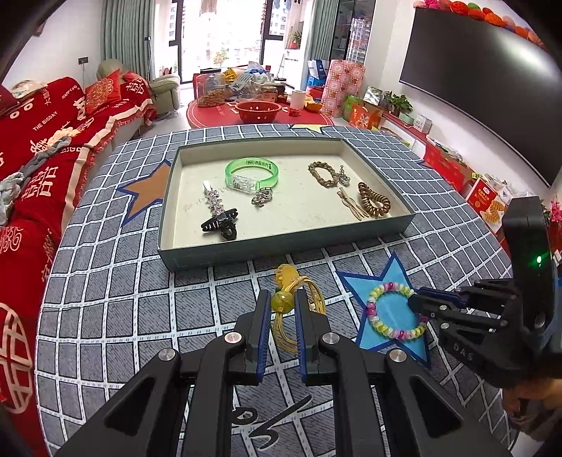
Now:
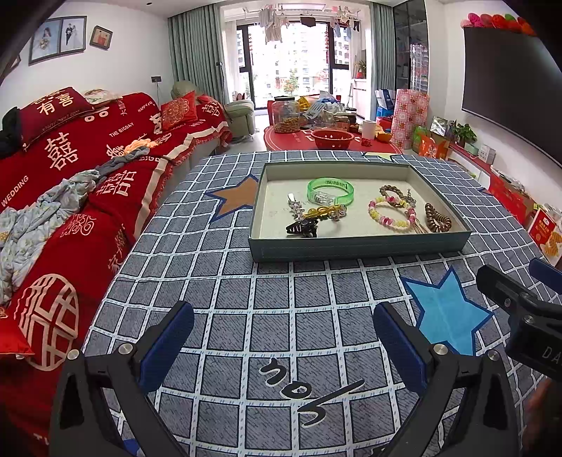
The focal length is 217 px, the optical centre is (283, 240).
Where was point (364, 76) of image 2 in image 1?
[297, 47]
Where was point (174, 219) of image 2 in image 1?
[87, 225]
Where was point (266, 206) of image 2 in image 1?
[180, 199]
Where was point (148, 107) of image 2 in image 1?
[72, 92]
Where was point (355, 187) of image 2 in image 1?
[280, 167]
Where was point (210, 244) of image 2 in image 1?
[123, 254]
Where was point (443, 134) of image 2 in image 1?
[376, 103]
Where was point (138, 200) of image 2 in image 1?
[62, 198]
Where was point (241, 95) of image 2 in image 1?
[168, 69]
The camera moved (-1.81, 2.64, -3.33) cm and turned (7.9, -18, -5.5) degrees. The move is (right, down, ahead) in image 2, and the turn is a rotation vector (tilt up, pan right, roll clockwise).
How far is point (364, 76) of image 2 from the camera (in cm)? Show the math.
In image 1: (297, 47)
Lens distortion: too large to triangulate
Depth by eye: about 313.2 cm
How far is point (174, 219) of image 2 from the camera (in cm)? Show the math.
In image 1: (87, 225)
Lens distortion: too large to triangulate
Depth by eye: about 32.4 cm
